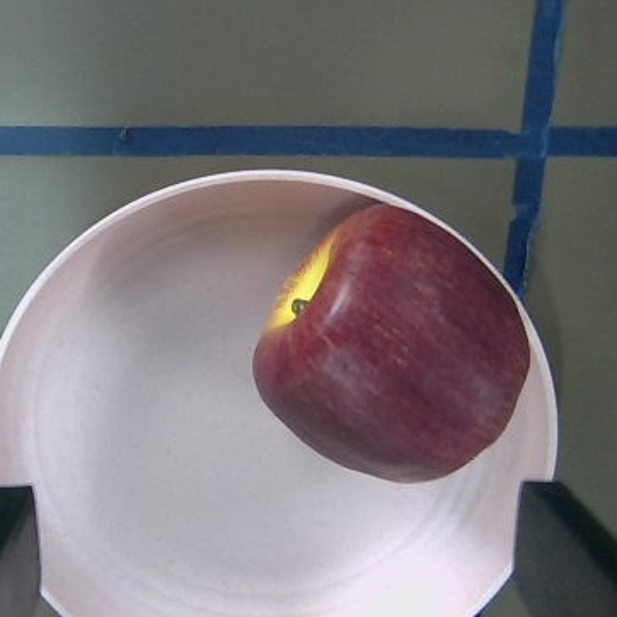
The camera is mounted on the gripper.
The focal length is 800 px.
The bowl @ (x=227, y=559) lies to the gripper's left.
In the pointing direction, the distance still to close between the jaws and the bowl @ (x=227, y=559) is 14cm.
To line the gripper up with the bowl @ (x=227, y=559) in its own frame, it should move 1cm to the left and 9cm down.
